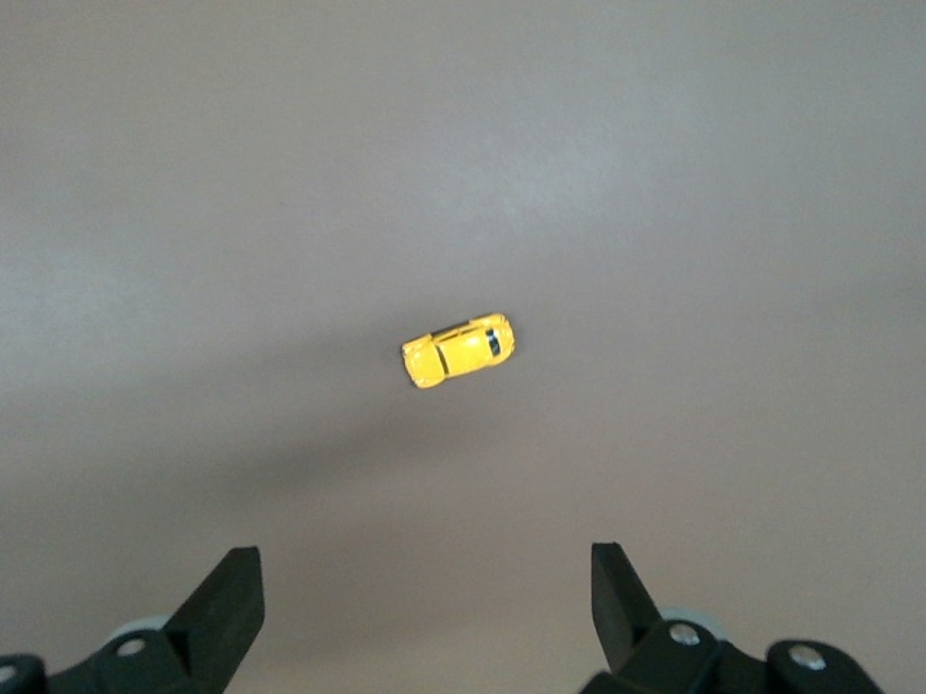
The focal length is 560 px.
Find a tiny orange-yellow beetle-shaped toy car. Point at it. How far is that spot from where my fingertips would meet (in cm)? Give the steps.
Where the fingertips would meet: pixel (429, 553), depth ≈ 16.4 cm
Tiny orange-yellow beetle-shaped toy car: pixel (457, 352), depth ≈ 52.7 cm
Forward = object depth − fingertip depth = 52.7 − 16.4 = 36.3 cm
Right of the fingertips ≈ 0.3 cm
Down from the fingertips ≈ -5.7 cm
Straight-line distance = √(forward² + right² + down²) = √(36.3² + 0.3² + (-5.7)²) = 36.7 cm
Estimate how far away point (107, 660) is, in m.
0.100
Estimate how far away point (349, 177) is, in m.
0.526
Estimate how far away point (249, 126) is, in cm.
51.7
